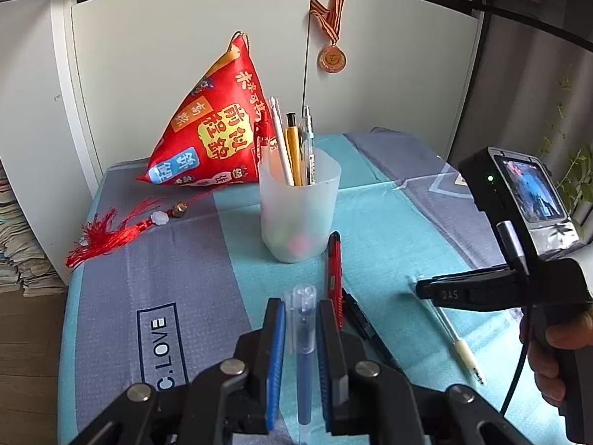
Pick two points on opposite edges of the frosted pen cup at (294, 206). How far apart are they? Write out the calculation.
Physical size ≈ 6.7 cm
Opposite edges: (261, 206), (334, 206)
Apparent size = 334 - 261 = 73 px
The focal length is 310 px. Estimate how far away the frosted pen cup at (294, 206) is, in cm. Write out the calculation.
Distance = focal length · physical size / apparent size = 310 · 6.7 / 73 = 28.5 cm
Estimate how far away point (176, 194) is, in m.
0.376
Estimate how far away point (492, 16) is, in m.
0.636
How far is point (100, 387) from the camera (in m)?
0.182
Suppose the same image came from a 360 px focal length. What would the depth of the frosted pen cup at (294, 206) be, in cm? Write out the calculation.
Distance = focal length · physical size / apparent size = 360 · 6.7 / 73 = 33.0 cm
